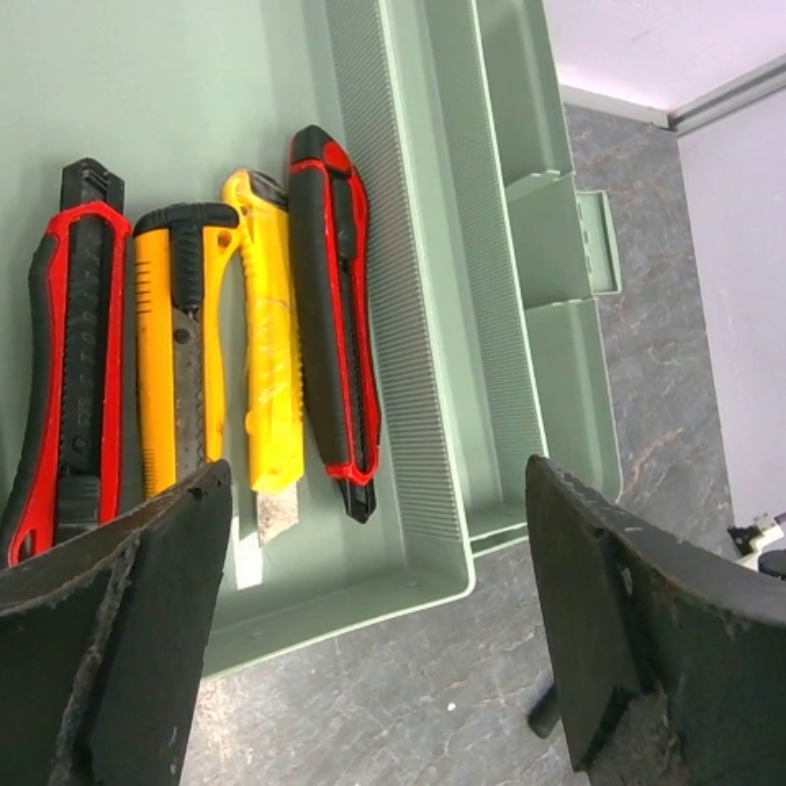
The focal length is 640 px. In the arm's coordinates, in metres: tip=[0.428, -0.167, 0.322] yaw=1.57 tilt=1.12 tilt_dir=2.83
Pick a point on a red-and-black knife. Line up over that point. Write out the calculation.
Red-and-black knife: at (328, 195)
Spot straight below the gripper: (217, 489)
Gap right in the picture ≈ 0.030 m
Gap up in the picture ≈ 0.115 m
Picture right, in the arm's axes = (cos(yaw), sin(yaw)) = (cos(1.57), sin(1.57)) = (0.001, 1.000)
Picture up, in the arm's axes = (-sin(yaw), cos(yaw)) = (-1.000, 0.001)
Move = gap right × picture right + gap up × picture up = 0.030 × (0.001, 1.000) + 0.115 × (-1.000, 0.001) = (-0.115, 0.030) m
New position = tip + move = (0.428, -0.167) + (-0.115, 0.030) = (0.313, -0.137) m
Length of the move = √((-0.115)² + 0.030²) = 0.119 m
Already lined up (within 0.02 m)? 0.119 ≥ 0.02, so no
